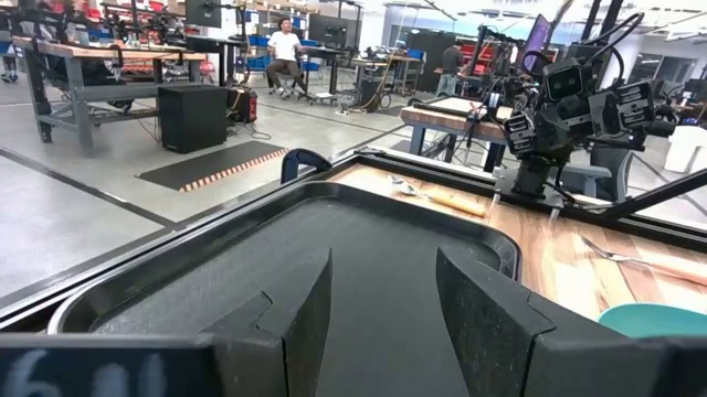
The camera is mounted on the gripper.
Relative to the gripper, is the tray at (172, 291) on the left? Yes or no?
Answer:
Yes.
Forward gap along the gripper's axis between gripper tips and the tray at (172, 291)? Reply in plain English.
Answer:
Ignoring sideways offset, the tray at (172, 291) is ahead of the fingertips along the gripper's pointing direction by 20.2 cm.
